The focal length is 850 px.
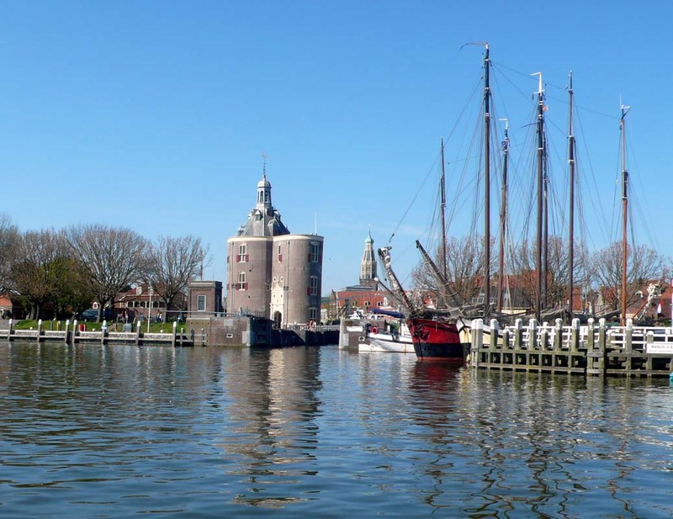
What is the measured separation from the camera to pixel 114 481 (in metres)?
15.2

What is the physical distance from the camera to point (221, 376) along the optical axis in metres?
42.2

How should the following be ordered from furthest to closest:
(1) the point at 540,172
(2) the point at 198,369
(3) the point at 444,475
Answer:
(1) the point at 540,172
(2) the point at 198,369
(3) the point at 444,475

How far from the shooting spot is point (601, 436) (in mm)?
21484

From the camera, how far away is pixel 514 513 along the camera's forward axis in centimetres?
1343

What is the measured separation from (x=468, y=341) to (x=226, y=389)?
2879cm

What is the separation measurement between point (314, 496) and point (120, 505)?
3.16 m

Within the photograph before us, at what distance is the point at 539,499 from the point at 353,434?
25.1 ft

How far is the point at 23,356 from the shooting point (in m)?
57.5

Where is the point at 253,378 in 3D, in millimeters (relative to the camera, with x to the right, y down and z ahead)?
(-4046, 5791, 41656)

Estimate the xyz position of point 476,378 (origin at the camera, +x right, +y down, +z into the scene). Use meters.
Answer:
(6.88, 5.87, 41.94)

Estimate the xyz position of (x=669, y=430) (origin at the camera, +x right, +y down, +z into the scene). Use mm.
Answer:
(8884, 4560, 22781)

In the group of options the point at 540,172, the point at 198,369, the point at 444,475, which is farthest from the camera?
the point at 540,172

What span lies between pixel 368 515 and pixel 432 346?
48010mm

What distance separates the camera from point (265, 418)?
24.4 metres

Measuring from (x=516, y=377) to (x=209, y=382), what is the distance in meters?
15.6

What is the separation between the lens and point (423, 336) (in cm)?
6100

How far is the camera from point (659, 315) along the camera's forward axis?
244 feet

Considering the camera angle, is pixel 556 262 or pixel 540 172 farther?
pixel 556 262

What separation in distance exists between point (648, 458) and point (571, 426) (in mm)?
5078

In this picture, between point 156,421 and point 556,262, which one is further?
point 556,262

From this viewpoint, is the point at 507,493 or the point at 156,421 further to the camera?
the point at 156,421

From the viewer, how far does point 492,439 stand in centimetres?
2075
